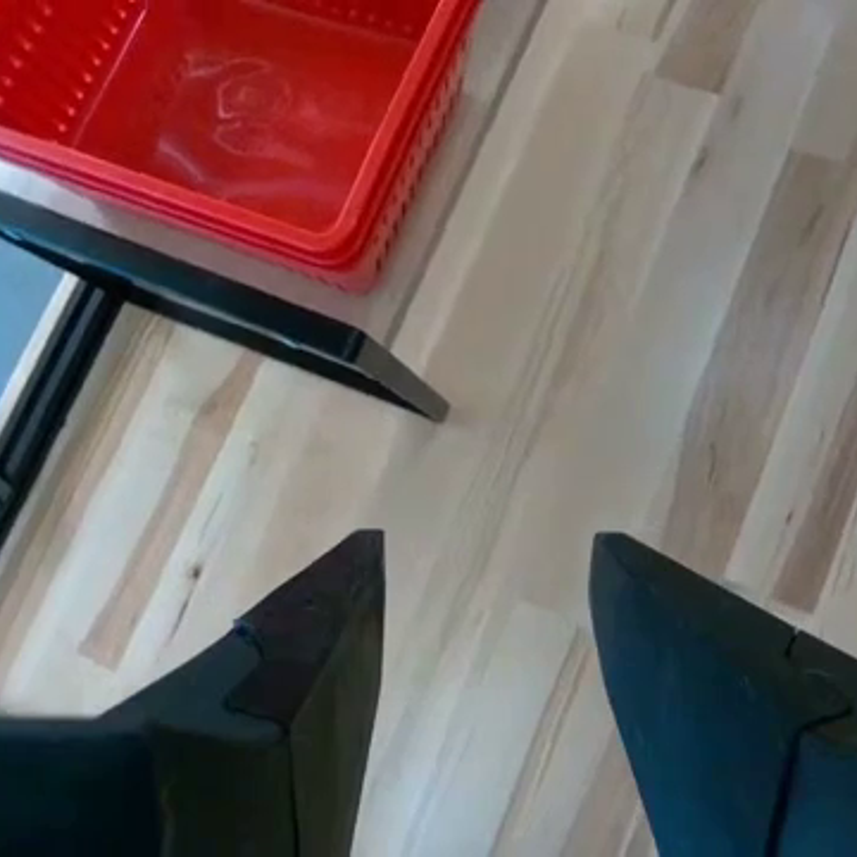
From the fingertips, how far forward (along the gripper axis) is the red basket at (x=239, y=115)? 21.6 cm.
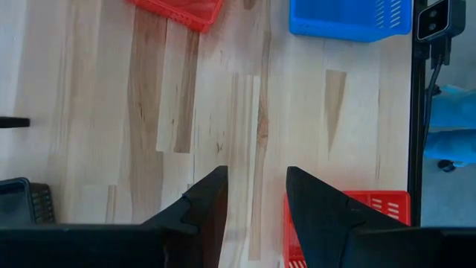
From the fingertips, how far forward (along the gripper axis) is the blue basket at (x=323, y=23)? 22.9 cm.
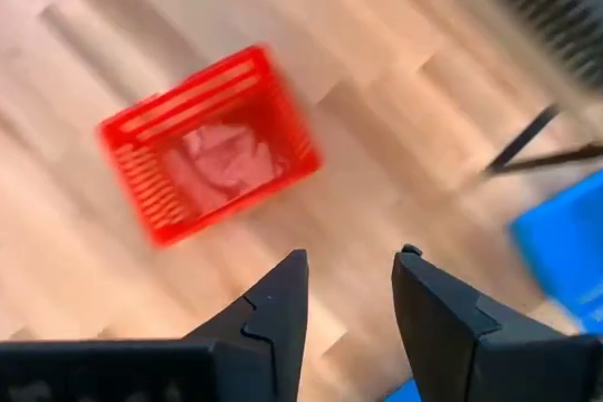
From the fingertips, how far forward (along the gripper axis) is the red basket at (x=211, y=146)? 24.0 cm.
